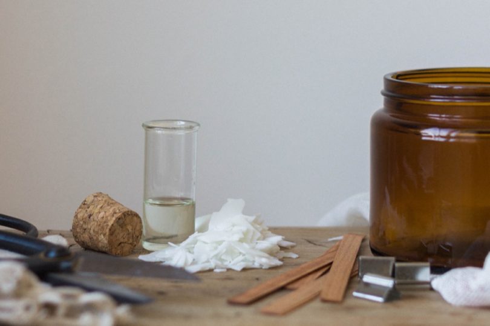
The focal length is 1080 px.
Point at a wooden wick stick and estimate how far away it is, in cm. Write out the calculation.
Location: (284, 279)
Edge pixels: (230, 303), (336, 251)
Size in pixels = sqrt((336 - 230)^2 + (303 - 251)^2) = 118 px
True size: about 4.7 cm
Depth = focal length * true size / size in pixels = 1080 * 4.7 / 118 = 43.0 cm
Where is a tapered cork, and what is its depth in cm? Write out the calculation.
Location: (106, 225)
Edge pixels: (75, 212), (140, 239)
Size in pixels = sqrt((140 - 75)^2 + (239 - 212)^2) = 70 px
True size: about 3.1 cm
Depth = focal length * true size / size in pixels = 1080 * 3.1 / 70 = 47.8 cm
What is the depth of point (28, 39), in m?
0.612
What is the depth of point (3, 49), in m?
0.612
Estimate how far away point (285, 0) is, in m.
0.602
